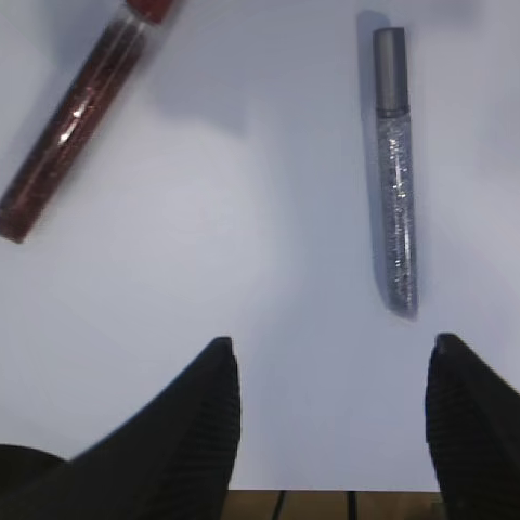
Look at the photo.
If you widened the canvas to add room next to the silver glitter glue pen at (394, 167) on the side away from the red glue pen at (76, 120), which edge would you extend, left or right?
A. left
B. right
B. right
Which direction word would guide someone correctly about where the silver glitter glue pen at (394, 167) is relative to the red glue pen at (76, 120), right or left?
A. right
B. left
A. right
